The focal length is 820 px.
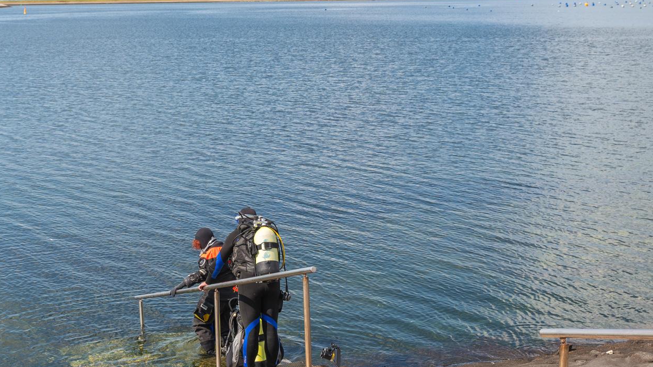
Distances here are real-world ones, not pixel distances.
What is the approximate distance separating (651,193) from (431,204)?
5887mm

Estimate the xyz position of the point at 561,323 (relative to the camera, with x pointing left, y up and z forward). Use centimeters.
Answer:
(-391, -233, 1395)

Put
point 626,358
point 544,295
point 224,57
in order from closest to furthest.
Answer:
point 626,358, point 544,295, point 224,57

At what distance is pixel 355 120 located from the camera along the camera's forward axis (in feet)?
111

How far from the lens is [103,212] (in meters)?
19.8

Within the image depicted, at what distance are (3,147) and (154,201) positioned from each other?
10.2 meters

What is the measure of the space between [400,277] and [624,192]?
9064mm

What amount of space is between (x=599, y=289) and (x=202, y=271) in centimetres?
834

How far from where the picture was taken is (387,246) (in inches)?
675

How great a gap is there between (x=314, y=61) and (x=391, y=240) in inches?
1935

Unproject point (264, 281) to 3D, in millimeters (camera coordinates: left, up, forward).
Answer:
(674, -1061, 8847)

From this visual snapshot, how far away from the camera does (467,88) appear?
45.9 m

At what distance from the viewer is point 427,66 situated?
198ft

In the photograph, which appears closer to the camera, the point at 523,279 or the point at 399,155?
the point at 523,279

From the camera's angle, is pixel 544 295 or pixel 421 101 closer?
pixel 544 295

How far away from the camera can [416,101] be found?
133ft

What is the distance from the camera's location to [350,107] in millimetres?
38178

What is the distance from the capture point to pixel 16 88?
4617 centimetres

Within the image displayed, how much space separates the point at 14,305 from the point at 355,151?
590 inches

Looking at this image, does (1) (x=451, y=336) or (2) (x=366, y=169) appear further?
(2) (x=366, y=169)

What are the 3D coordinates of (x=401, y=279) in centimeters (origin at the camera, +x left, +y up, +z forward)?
(-140, -180, 1546)

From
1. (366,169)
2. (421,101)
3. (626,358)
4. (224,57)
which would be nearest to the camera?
(626,358)

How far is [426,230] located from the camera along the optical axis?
1841 cm
